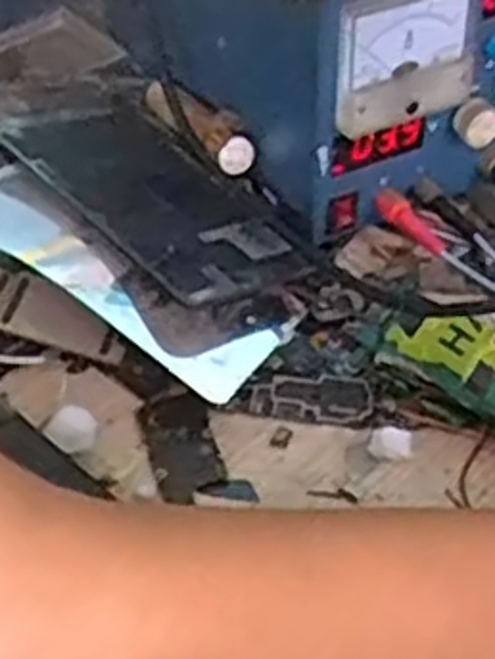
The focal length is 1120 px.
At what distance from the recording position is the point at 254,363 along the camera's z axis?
1.492 feet

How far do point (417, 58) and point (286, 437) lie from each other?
0.550 feet

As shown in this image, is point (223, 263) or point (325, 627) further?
point (223, 263)

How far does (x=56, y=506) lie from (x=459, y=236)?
0.260m

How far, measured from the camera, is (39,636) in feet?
0.985

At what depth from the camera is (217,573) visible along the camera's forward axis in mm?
309

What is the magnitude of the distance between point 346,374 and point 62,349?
11.7cm

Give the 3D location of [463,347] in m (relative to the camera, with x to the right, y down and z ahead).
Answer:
(0.084, 0.007, 0.427)

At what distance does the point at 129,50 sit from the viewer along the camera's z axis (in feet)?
2.031

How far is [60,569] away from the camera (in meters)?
0.299

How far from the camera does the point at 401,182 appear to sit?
50.6 centimetres

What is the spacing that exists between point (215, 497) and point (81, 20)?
13.38 inches

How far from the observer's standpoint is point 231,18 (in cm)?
48.3

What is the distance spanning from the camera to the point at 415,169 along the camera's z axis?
0.513 meters

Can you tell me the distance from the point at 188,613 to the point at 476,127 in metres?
0.277

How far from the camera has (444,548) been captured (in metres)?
0.316

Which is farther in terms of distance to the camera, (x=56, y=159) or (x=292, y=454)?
(x=56, y=159)

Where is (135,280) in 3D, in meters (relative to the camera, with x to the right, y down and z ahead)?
(-0.044, -0.020, 0.457)

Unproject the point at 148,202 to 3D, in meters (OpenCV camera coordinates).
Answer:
(-0.041, -0.054, 0.486)

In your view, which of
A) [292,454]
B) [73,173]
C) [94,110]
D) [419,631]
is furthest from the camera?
[94,110]

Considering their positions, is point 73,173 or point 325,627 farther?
point 73,173

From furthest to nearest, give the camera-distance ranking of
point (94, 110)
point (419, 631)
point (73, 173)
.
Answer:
point (94, 110) → point (73, 173) → point (419, 631)

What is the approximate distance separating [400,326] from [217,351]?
7.3 centimetres
